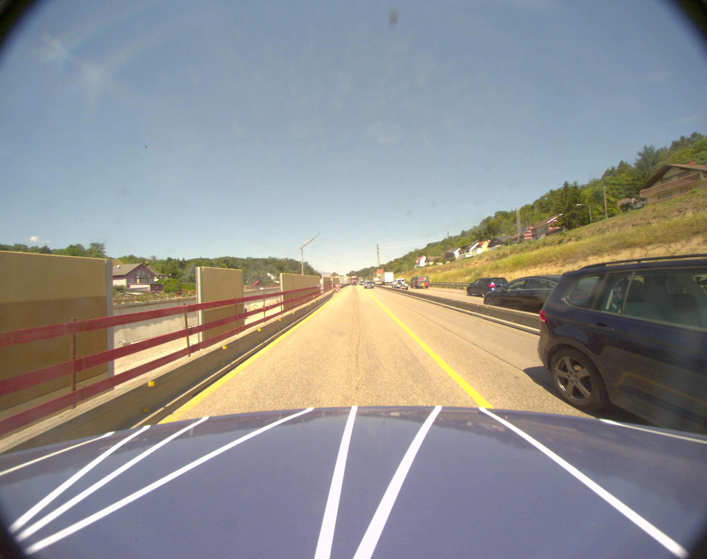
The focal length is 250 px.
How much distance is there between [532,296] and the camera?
3560 millimetres

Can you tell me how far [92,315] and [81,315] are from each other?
302 mm

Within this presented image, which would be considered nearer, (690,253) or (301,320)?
(301,320)

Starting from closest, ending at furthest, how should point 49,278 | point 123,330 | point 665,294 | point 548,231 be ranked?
point 665,294 < point 123,330 < point 49,278 < point 548,231

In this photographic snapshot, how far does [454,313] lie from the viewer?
11.4m

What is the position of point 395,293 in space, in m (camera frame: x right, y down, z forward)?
(4.58, 1.24, 28.37)

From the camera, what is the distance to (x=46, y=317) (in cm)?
674

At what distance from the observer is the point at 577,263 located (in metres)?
21.5

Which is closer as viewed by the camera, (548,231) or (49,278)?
(49,278)

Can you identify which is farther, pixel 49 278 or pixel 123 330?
pixel 49 278

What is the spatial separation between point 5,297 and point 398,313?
12.0 meters

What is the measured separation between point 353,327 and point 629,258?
21.6 meters

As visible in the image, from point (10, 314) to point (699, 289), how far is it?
39.0ft

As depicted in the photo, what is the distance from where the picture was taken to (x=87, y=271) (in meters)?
7.80

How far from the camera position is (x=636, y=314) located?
3416mm

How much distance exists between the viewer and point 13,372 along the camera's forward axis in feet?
19.8

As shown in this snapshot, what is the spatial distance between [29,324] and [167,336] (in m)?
35.9

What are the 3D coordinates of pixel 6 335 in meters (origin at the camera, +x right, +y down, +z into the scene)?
(-8.34, 1.28, 5.95)

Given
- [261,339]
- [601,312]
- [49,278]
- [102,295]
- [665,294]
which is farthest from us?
[102,295]

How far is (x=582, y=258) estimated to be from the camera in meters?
21.6

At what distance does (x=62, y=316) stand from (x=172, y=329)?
125ft

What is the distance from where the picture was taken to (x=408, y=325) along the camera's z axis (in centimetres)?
866

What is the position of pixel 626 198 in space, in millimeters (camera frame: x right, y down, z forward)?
(68279, -21149, 62419)
